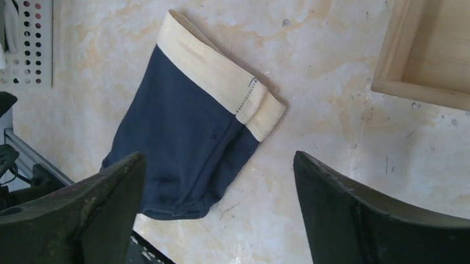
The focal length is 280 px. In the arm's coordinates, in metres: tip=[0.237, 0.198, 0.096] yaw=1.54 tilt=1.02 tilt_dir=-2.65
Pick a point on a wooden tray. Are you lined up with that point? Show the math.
Wooden tray: pixel (439, 64)
Going straight down, the gripper lands at: (289, 142)
Error right in the picture ≈ 0.091 m
Error up in the picture ≈ 0.052 m
Picture right, in the arm's axes = (cos(yaw), sin(yaw)) = (cos(1.54), sin(1.54)) = (0.031, 1.000)
Picture up, in the arm's axes = (-sin(yaw), cos(yaw)) = (-1.000, 0.031)
Move = error right × picture right + error up × picture up = 0.091 × (0.031, 1.000) + 0.052 × (-1.000, 0.031) = (-0.049, 0.093) m
New position = tip + move = (0.237, 0.198) + (-0.049, 0.093) = (0.188, 0.291) m
Length of the move = √((-0.049)² + 0.093²) = 0.105 m
Lined up (within 0.02 m)? 0.105 ≥ 0.02, so no
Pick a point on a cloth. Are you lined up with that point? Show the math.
Cloth: pixel (205, 113)
Going straight down, the gripper lands at: (289, 142)
Error right in the picture ≈ -0.074 m
Error up in the picture ≈ 0.022 m
Picture right, in the arm's axes = (cos(yaw), sin(yaw)) = (cos(1.54), sin(1.54)) = (0.031, 1.000)
Picture up, in the arm's axes = (-sin(yaw), cos(yaw)) = (-1.000, 0.031)
Move = error right × picture right + error up × picture up = -0.074 × (0.031, 1.000) + 0.022 × (-1.000, 0.031) = (-0.024, -0.073) m
New position = tip + move = (0.237, 0.198) + (-0.024, -0.073) = (0.213, 0.125) m
Length of the move = √((-0.024)² + (-0.073)²) = 0.077 m
Lined up (within 0.02 m)? 0.077 ≥ 0.02, so no
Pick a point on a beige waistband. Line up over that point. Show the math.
Beige waistband: pixel (228, 82)
Going straight down, the gripper lands at: (289, 142)
Error right in the picture ≈ -0.047 m
Error up in the picture ≈ 0.047 m
Picture right, in the arm's axes = (cos(yaw), sin(yaw)) = (cos(1.54), sin(1.54)) = (0.031, 1.000)
Picture up, in the arm's axes = (-sin(yaw), cos(yaw)) = (-1.000, 0.031)
Move = error right × picture right + error up × picture up = -0.047 × (0.031, 1.000) + 0.047 × (-1.000, 0.031) = (-0.048, -0.046) m
New position = tip + move = (0.237, 0.198) + (-0.048, -0.046) = (0.189, 0.152) m
Length of the move = √((-0.048)² + (-0.046)²) = 0.066 m
Lined up already (within 0.02 m)? 0.066 ≥ 0.02, so no
